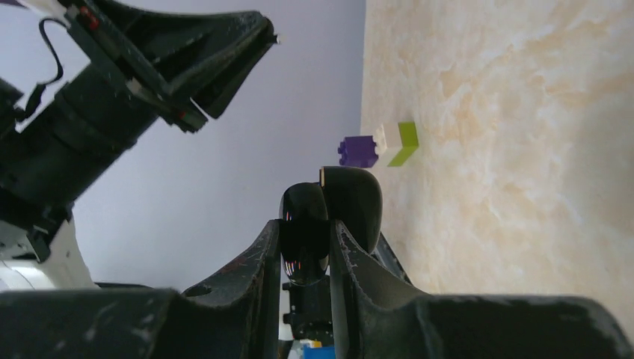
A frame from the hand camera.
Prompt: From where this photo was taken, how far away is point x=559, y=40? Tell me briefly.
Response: Point x=559, y=40 sits 7.0 inches from the camera.

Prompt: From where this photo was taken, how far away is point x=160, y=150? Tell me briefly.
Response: Point x=160, y=150 sits 26.2 inches from the camera.

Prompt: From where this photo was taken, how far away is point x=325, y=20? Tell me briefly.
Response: Point x=325, y=20 sits 24.1 inches from the camera.

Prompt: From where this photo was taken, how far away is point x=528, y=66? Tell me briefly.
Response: Point x=528, y=66 sits 7.9 inches from the camera.

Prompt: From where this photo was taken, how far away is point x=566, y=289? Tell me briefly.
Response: Point x=566, y=289 sits 7.0 inches from the camera.

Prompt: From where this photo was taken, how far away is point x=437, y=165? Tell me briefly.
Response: Point x=437, y=165 sits 12.8 inches from the camera.

